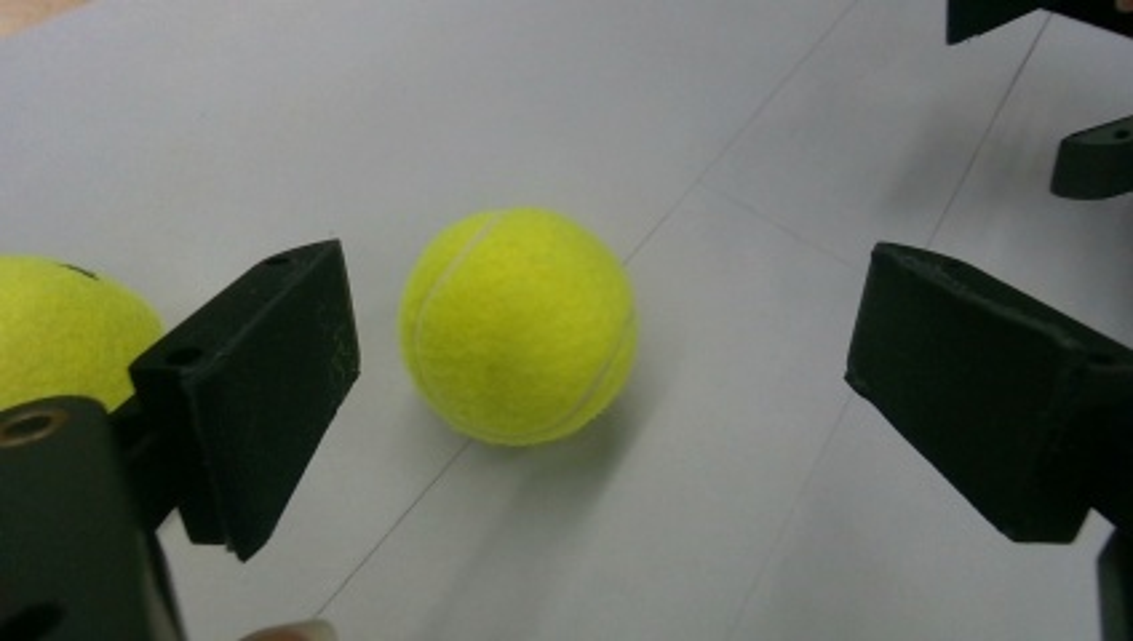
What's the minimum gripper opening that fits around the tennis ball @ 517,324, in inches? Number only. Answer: 2.4
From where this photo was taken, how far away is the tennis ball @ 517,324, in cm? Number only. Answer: 13.6
